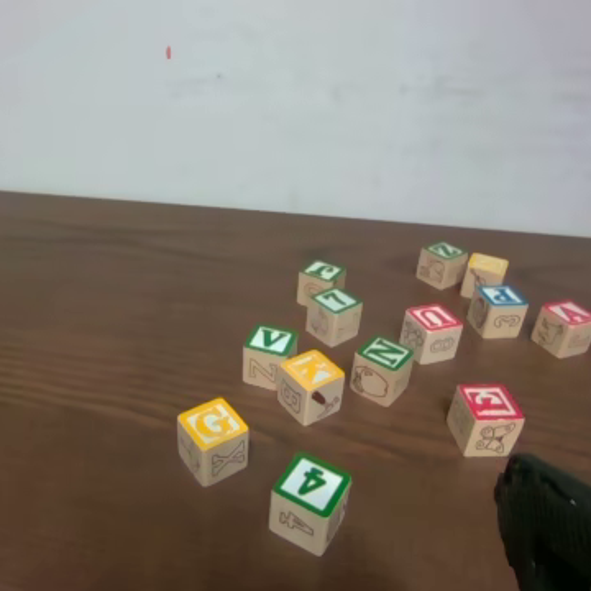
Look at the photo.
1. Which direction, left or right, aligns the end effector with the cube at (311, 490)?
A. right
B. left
A. right
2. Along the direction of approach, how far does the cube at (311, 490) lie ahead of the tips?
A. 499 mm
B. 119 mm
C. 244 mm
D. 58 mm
B. 119 mm
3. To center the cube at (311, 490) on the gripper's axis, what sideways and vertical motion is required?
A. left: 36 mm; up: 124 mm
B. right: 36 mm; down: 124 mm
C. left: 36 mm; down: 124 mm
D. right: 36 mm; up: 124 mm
B. right: 36 mm; down: 124 mm
